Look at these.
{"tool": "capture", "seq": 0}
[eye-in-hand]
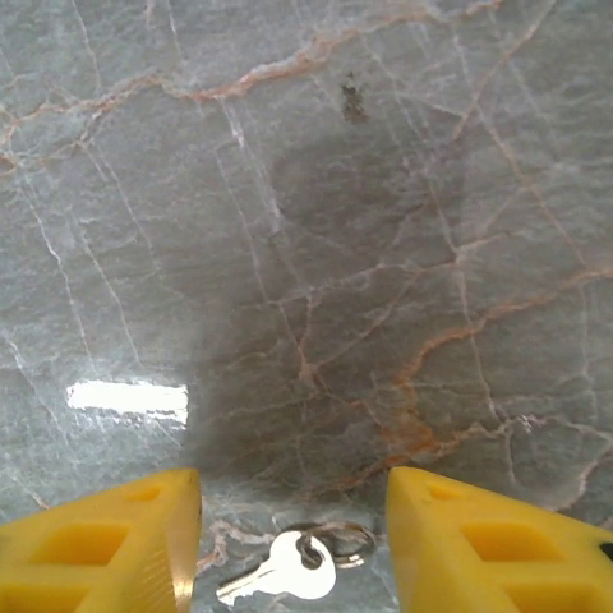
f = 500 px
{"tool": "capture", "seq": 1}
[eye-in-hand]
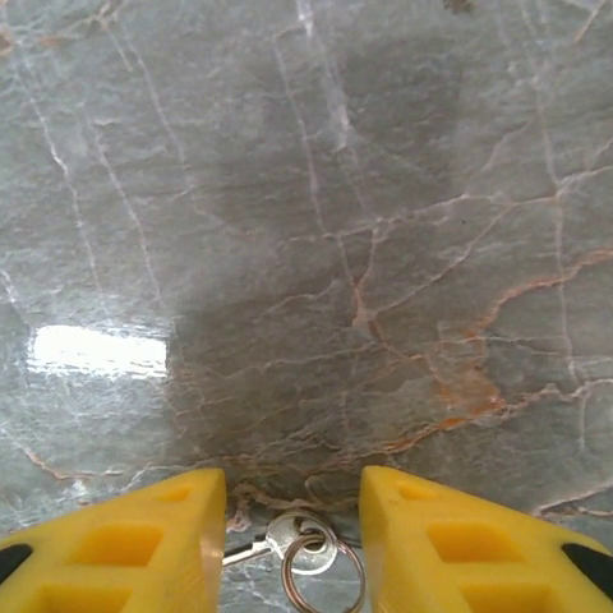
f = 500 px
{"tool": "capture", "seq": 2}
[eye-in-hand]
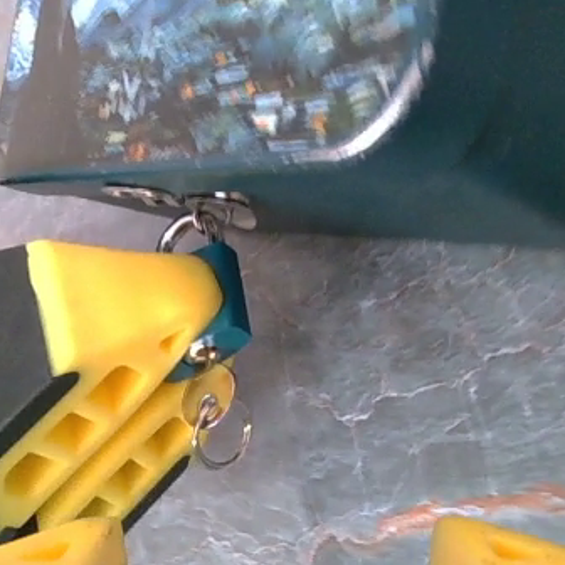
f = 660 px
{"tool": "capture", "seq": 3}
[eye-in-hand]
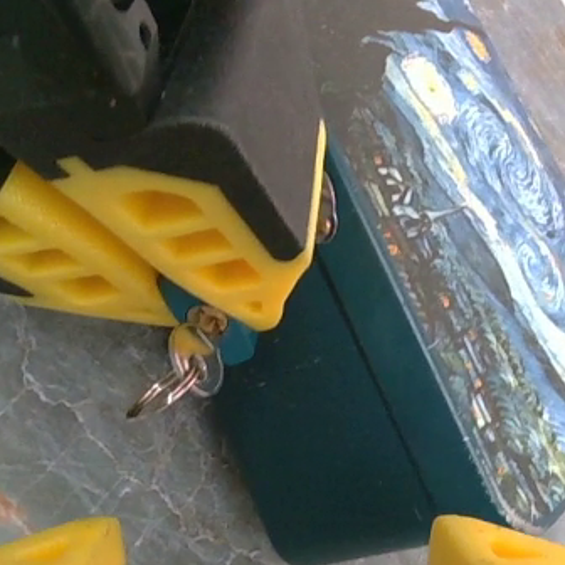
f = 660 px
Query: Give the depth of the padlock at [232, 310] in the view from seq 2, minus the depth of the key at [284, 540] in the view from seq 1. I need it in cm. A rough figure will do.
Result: 5
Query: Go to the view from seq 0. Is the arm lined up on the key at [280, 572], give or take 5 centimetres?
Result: Yes.
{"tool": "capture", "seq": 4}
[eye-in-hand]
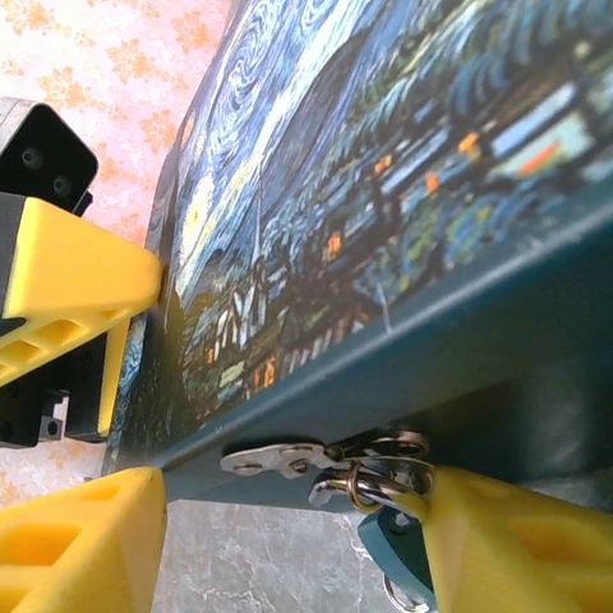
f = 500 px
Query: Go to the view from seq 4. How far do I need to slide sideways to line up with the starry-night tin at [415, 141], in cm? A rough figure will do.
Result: 1 right
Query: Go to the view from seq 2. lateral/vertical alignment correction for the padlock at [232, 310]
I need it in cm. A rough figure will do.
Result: 1 left, then 1 up
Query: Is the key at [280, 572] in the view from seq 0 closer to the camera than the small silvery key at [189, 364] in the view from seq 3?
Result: Yes.
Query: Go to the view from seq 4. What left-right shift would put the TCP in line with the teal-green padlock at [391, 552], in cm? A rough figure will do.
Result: 2 right
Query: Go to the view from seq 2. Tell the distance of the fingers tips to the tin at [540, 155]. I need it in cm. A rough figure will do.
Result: 7
